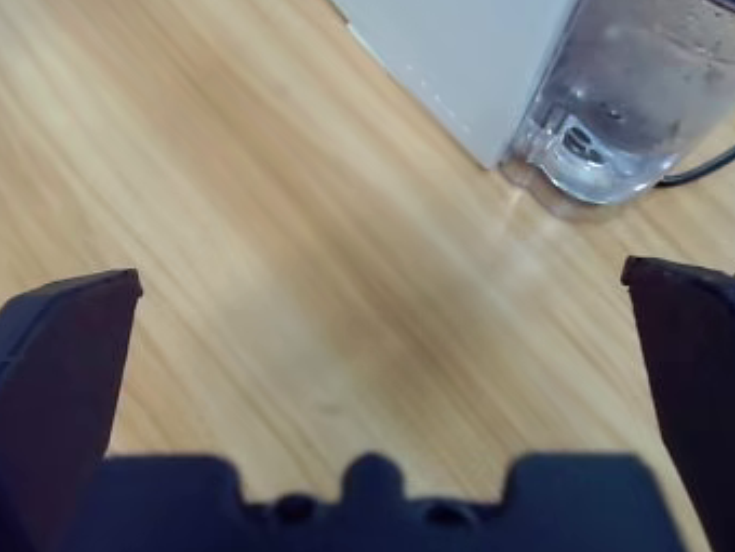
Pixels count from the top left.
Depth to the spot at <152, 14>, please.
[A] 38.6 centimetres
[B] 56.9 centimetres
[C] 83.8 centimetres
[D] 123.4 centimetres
[A]
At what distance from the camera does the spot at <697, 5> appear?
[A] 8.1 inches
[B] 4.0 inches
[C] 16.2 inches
[A]
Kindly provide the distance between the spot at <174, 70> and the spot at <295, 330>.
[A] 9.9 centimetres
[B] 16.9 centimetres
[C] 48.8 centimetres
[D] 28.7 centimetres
[B]
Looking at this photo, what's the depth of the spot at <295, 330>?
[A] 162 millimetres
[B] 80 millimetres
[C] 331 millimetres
[C]
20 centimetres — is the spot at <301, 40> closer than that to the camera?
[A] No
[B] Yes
[A]
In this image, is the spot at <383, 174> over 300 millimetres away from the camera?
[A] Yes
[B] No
[A]
